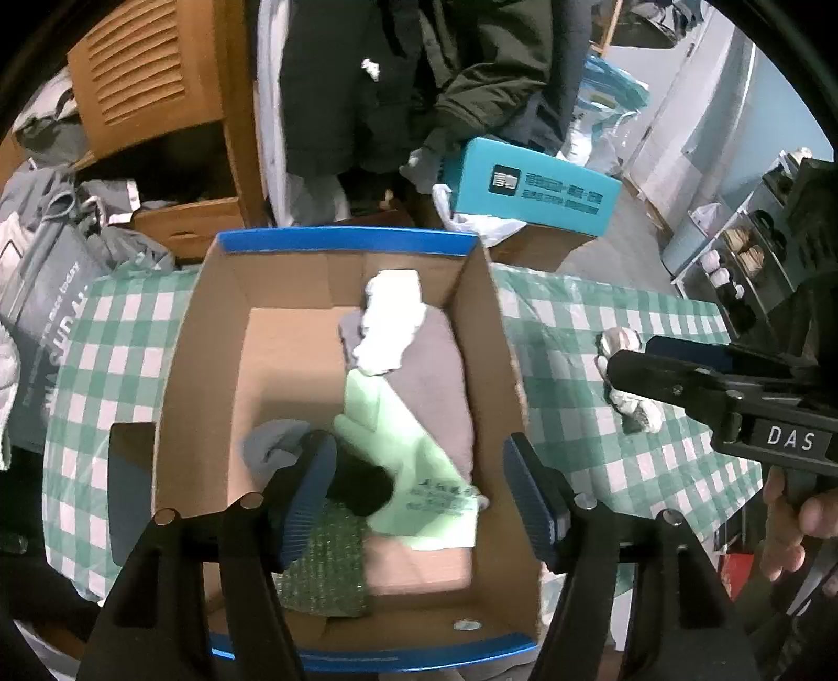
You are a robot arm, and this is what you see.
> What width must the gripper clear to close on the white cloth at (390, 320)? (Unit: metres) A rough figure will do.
0.05
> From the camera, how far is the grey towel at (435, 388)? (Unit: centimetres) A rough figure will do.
27
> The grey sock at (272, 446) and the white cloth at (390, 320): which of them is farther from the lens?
white cloth
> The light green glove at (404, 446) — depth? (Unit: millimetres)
212
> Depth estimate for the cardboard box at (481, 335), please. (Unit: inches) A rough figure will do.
10
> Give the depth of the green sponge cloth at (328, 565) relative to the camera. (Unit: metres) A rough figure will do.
0.20
